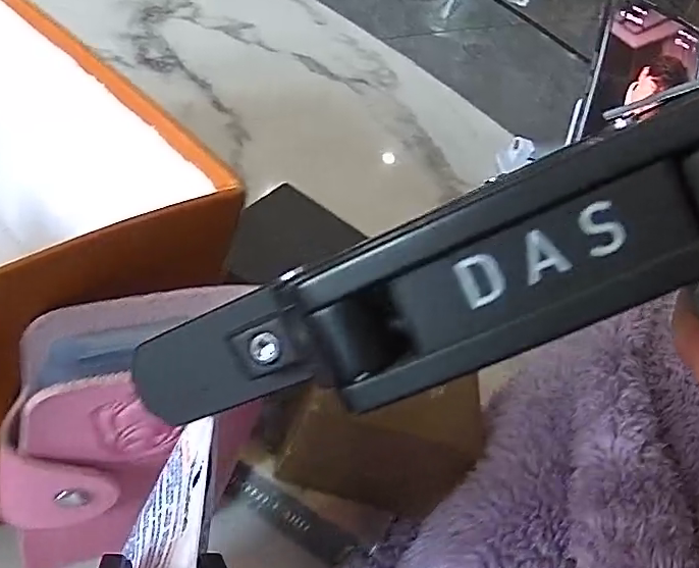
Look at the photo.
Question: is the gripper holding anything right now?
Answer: yes, it looks like there's a thin white strip with blue markings between its jaws.

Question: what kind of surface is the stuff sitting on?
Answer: a pale marble-look tabletop with dark veins

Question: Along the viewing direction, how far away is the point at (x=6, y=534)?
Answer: approximately 214 millimeters

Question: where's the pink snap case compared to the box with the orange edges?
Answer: the pink case is right next to the box, just below it in the photo.

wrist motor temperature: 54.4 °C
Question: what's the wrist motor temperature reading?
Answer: the wrist motor is reading 54.4 °C.

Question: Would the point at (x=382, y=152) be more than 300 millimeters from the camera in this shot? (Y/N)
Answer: Y

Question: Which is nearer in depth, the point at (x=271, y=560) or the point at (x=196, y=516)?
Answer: the point at (x=196, y=516)

